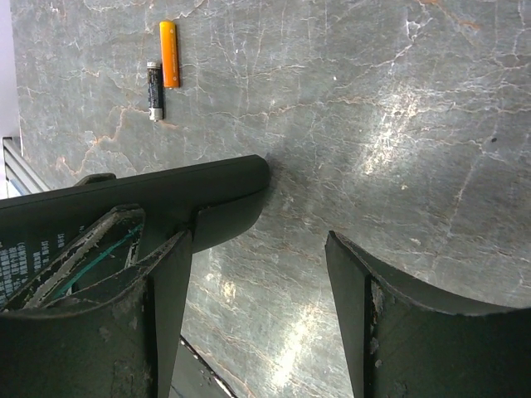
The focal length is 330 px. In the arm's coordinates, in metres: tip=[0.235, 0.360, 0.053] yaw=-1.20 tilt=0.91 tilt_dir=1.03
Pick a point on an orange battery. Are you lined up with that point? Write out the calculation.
Orange battery: pixel (168, 29)
Going straight down, the gripper lands at: (310, 217)
Offset right in the picture ≈ -0.107 m
Offset up in the picture ≈ 0.118 m
Picture right, in the arm's axes = (cos(yaw), sin(yaw)) = (cos(-1.20), sin(-1.20)) = (0.362, -0.932)
Picture up, in the arm's axes = (-sin(yaw), cos(yaw)) = (0.932, 0.362)
Move = offset right · picture right + offset up · picture up = -0.107 · (0.362, -0.932) + 0.118 · (0.932, 0.362) = (0.071, 0.142) m
New position = tip + move = (0.235, 0.360) + (0.071, 0.142) = (0.306, 0.502) m
Length of the move = √(0.071² + 0.142²) = 0.159 m
Lined up (within 0.02 m)? 0.159 ≥ 0.02, so no
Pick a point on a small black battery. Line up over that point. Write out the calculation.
Small black battery: pixel (155, 95)
Going straight down, the gripper lands at: (310, 217)
Offset right in the picture ≈ -0.129 m
Offset up in the picture ≈ 0.076 m
Picture right, in the arm's axes = (cos(yaw), sin(yaw)) = (cos(-1.20), sin(-1.20)) = (0.362, -0.932)
Picture up, in the arm's axes = (-sin(yaw), cos(yaw)) = (0.932, 0.362)
Move = offset right · picture right + offset up · picture up = -0.129 · (0.362, -0.932) + 0.076 · (0.932, 0.362) = (0.024, 0.148) m
New position = tip + move = (0.235, 0.360) + (0.024, 0.148) = (0.259, 0.508) m
Length of the move = √(0.024² + 0.148²) = 0.150 m
Already lined up (within 0.02 m)? 0.150 ≥ 0.02, so no
